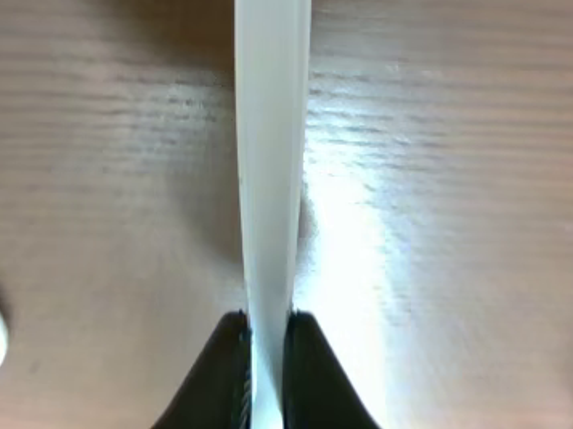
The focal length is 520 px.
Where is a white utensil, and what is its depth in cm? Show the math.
Position in the image: (273, 155)
Edge pixels: (238, 153), (300, 154)
Apparent size = √((300 − 238)² + (154 − 153)²) = 62 px
Actual size ≈ 1.3 cm
Distance = focal length × actual size / apparent size = 520 × 1.3 / 62 = 10.9 cm
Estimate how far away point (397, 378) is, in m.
0.158
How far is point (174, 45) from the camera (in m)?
0.097
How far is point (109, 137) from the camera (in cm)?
10.9
